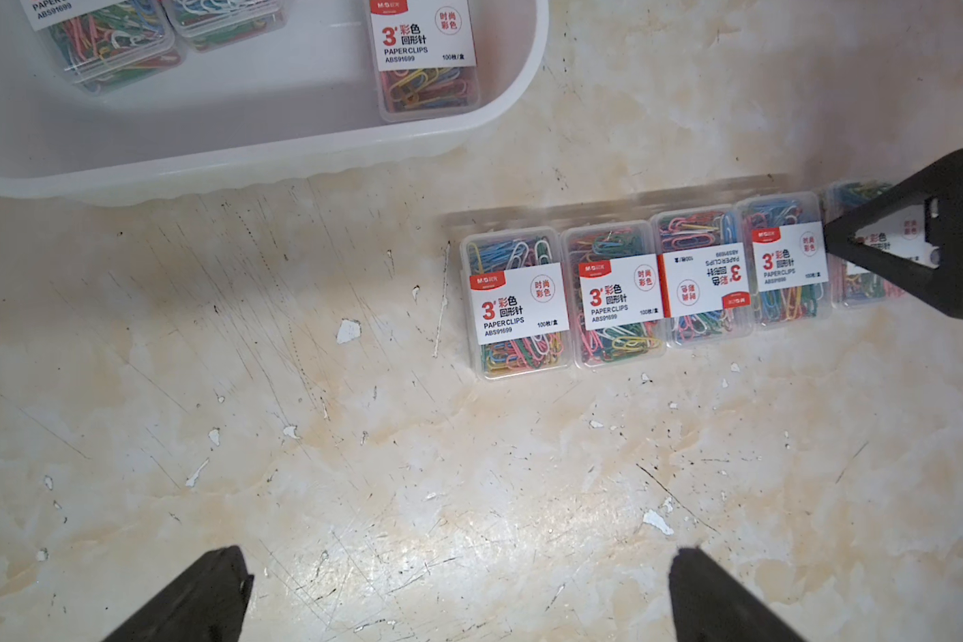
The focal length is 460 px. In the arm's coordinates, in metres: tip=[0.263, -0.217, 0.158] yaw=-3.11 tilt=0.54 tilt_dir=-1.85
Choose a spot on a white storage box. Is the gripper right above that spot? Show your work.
White storage box: pixel (212, 161)
Where the gripper would land: (397, 436)
Gap right in the picture ≈ -0.072 m
Gap up in the picture ≈ 0.107 m
Picture right, in the arm's axes = (cos(yaw), sin(yaw)) = (cos(-3.11), sin(-3.11)) = (-1.000, -0.032)
Picture up, in the arm's axes = (-sin(yaw), cos(yaw)) = (0.032, -1.000)
Move = gap right · picture right + gap up · picture up = -0.072 · (-1.000, -0.032) + 0.107 · (0.032, -1.000) = (0.075, -0.105) m
Target = tip + move = (0.263, -0.217) + (0.075, -0.105) = (0.338, -0.322) m
Length of the move = √(0.075² + (-0.105)²) = 0.129 m
Lined up (within 0.02 m)? 0.129 ≥ 0.02, so no
